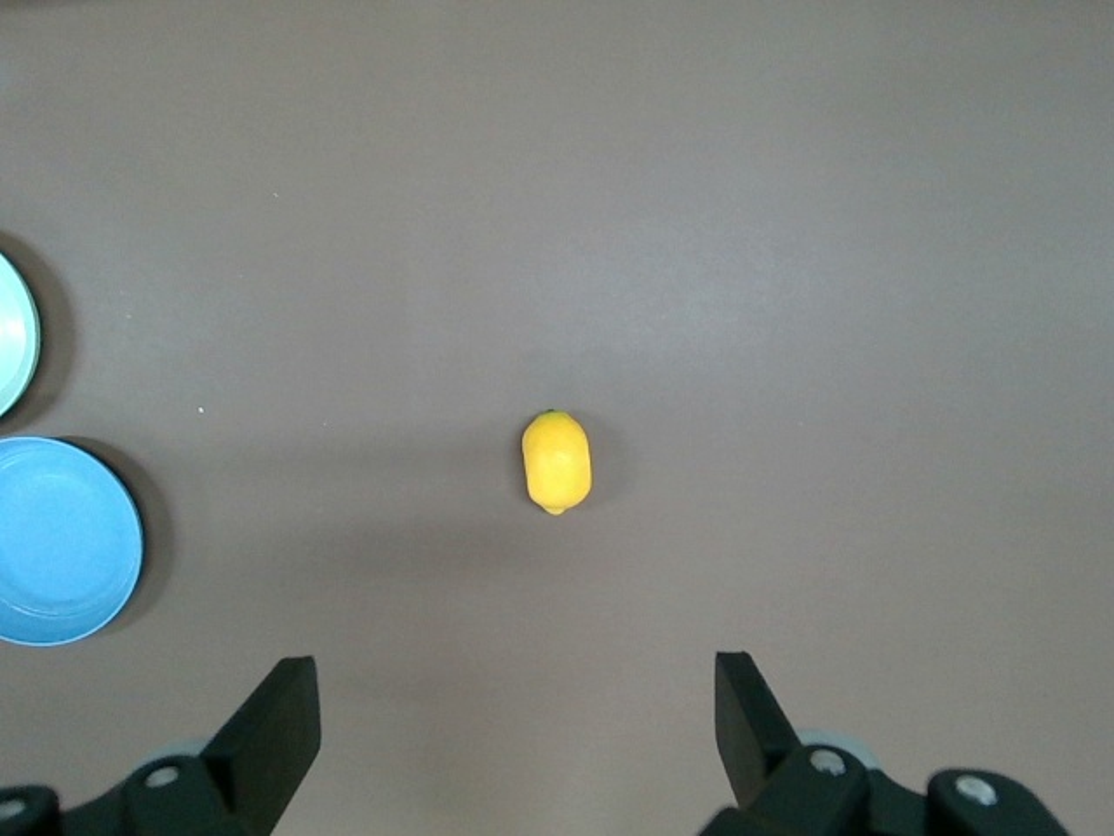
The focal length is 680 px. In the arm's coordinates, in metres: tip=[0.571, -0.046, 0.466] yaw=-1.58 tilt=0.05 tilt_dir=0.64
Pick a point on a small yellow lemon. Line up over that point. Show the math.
Small yellow lemon: pixel (557, 460)
Spot straight below the gripper: (559, 455)
Error right in the picture ≈ -0.002 m
Error up in the picture ≈ -0.005 m
Picture right, in the arm's axes = (cos(yaw), sin(yaw)) = (cos(-1.58), sin(-1.58)) = (-0.009, -1.000)
Picture up, in the arm's axes = (-sin(yaw), cos(yaw)) = (1.000, -0.009)
Move = error right × picture right + error up × picture up = -0.002 × (-0.009, -1.000) + (-0.005) × (1.000, -0.009) = (-0.005, 0.002) m
Target = tip + move = (0.571, -0.046) + (-0.005, 0.002) = (0.566, -0.044) m
Length of the move = √((-0.005)² + 0.002²) = 0.005 m
Lined up to begin with (within 0.02 m)? 0.005 < 0.02, so yes
